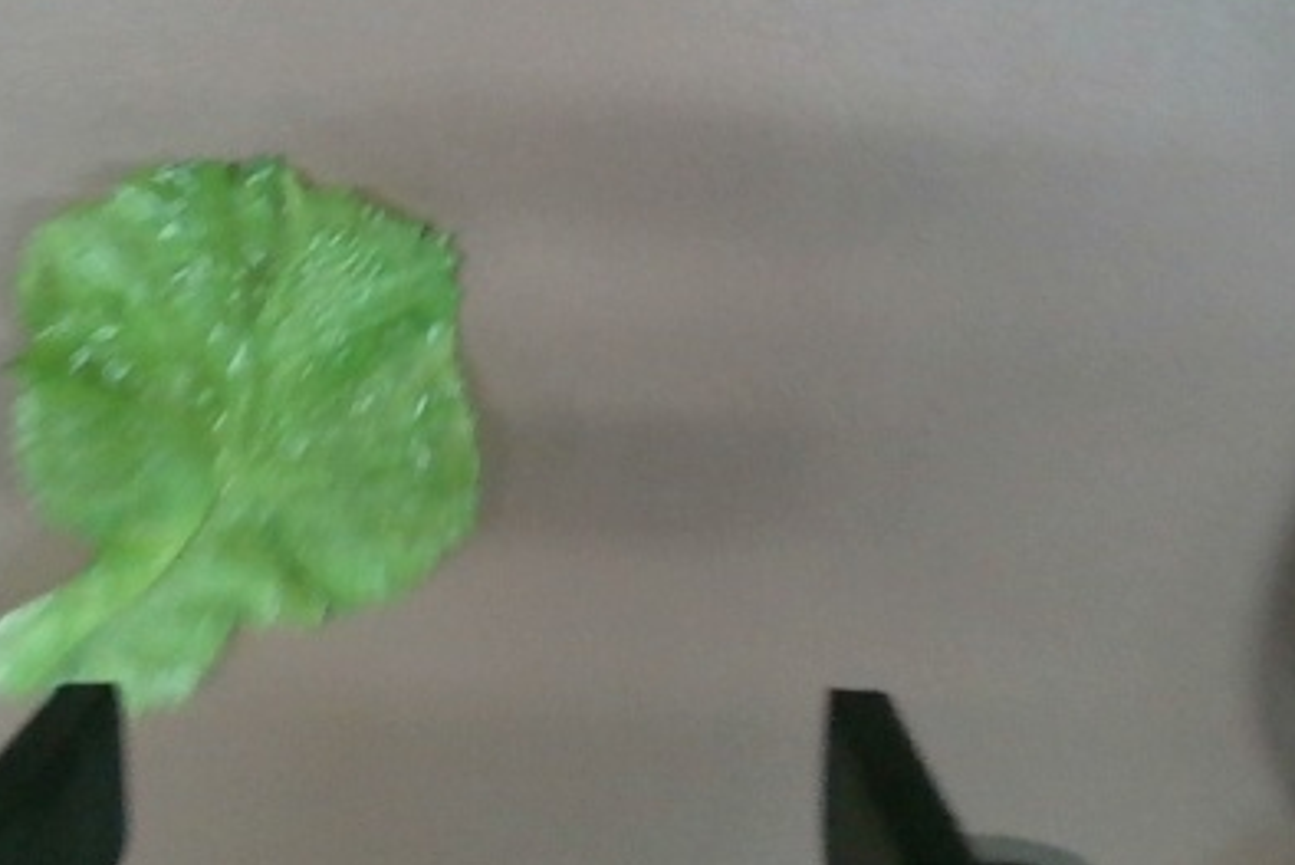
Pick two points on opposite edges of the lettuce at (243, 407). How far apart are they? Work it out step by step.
Physical size ≈ 14.8 cm
Endpoints: (179, 701), (295, 171)
Apparent size = sqrt((295 - 179)^2 + (701 - 171)^2) = 543 px
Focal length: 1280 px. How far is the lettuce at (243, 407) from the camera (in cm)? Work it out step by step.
Depth = focal length * physical size / apparent size = 1280 * 14.8 / 543 = 34.9 cm
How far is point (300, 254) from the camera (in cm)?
31.9
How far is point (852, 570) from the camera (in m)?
0.379
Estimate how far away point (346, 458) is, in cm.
33.3
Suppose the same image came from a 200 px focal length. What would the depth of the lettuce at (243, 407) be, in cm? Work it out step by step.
Depth = focal length * physical size / apparent size = 200 * 14.8 / 543 = 5.5 cm
